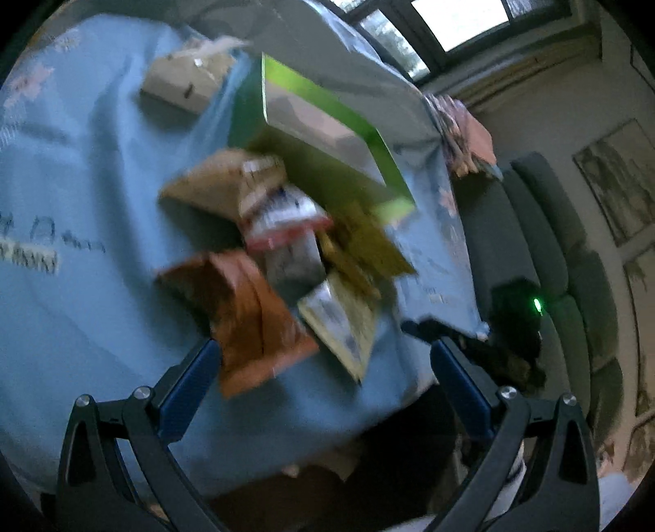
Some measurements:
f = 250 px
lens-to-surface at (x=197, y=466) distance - 10 cm
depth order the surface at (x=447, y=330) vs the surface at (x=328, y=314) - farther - the surface at (x=328, y=314)
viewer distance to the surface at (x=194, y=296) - 14 cm
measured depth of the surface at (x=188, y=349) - 14 cm
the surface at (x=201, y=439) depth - 12 cm
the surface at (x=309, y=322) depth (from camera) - 20 cm
